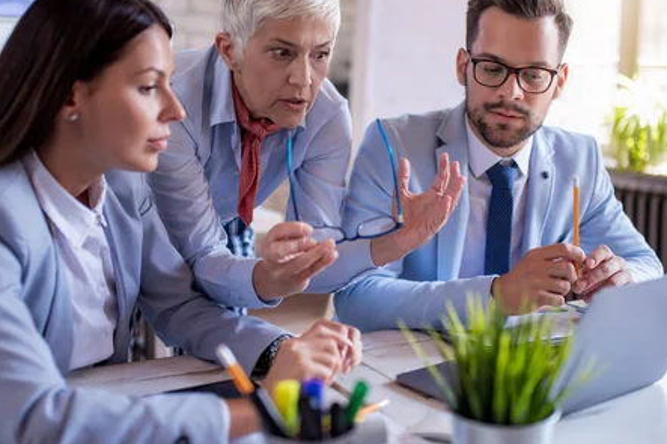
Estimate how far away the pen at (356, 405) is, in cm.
79.8
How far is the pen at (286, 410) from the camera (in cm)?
78.2
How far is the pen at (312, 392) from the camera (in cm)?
77.1
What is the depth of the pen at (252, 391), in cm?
79.2
